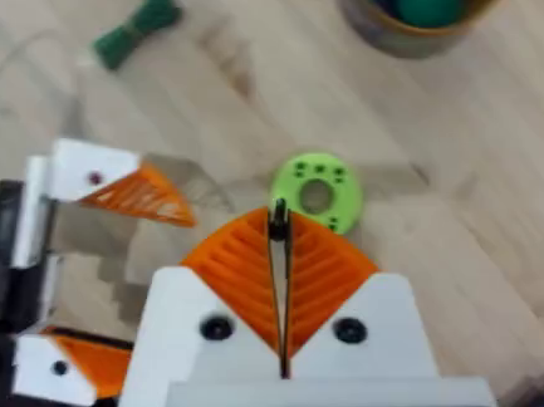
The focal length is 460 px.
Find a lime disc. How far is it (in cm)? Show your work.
Pixel: (314, 192)
Edges: (280, 167), (361, 207)
Size in the image = √((361 − 280)² + (207 − 167)²) = 90 px
Physical size ≈ 9.1 cm
Depth = focal length × physical size ÷ size in the image = 460 × 9.1 ÷ 90 = 46.5 cm
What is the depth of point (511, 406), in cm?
49.0
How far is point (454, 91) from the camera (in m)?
0.469
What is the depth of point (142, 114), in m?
0.472
